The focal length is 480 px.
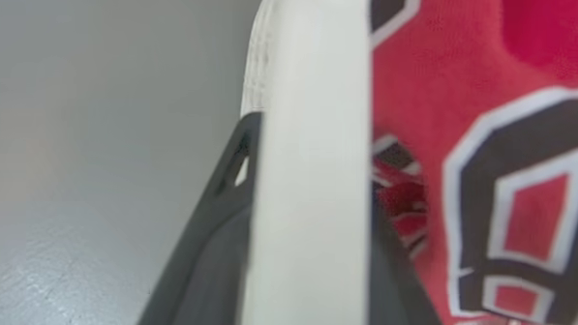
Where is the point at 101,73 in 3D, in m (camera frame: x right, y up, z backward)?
(-0.075, 0.036, -0.184)

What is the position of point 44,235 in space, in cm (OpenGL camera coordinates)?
(-10.1, -3.0, -19.7)

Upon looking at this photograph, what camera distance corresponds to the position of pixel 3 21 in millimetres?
166

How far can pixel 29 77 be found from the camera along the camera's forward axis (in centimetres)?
17.5

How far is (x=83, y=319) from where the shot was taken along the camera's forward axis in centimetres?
21.6

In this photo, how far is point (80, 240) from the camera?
203mm

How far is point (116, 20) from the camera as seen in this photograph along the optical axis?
0.18 m

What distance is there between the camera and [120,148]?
19.8 cm

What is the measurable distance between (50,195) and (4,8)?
0.08 metres

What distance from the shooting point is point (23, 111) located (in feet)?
0.58

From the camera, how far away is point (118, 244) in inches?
8.32

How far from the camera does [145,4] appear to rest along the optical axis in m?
0.18

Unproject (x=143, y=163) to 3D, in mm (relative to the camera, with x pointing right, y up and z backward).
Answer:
(-63, 0, -205)
